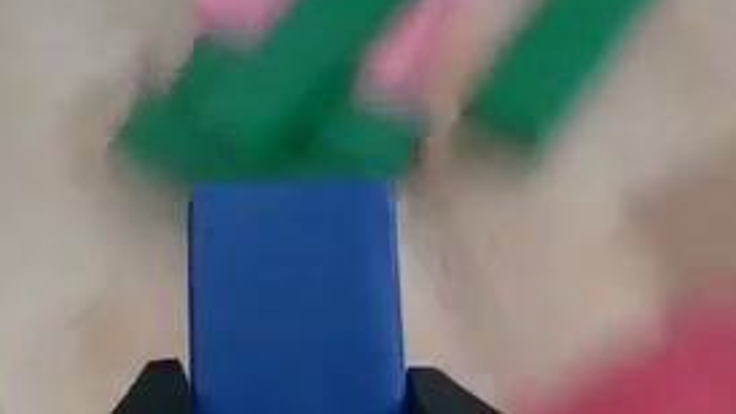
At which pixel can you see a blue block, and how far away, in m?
(296, 310), 0.094 m

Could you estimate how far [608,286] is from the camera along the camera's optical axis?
0.758 ft

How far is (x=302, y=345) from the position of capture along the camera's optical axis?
93mm

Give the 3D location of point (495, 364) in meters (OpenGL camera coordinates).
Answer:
(0.032, -0.041, -0.228)

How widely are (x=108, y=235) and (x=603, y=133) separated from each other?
14.5cm

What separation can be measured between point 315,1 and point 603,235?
0.099 m

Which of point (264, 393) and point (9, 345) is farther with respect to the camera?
point (9, 345)

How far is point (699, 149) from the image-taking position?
24.1cm

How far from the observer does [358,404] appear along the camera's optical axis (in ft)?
0.302

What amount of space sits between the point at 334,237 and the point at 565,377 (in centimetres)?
14.2

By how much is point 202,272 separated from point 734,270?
0.562 ft

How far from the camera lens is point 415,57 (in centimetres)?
25.4

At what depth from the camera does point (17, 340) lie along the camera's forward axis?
25.2 cm

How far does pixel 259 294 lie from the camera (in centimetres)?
9.5

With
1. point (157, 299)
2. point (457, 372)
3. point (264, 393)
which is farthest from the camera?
point (157, 299)

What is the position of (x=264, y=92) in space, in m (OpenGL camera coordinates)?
(-0.028, 0.031, -0.236)

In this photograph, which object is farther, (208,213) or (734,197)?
(734,197)

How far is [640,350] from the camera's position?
8.82 inches
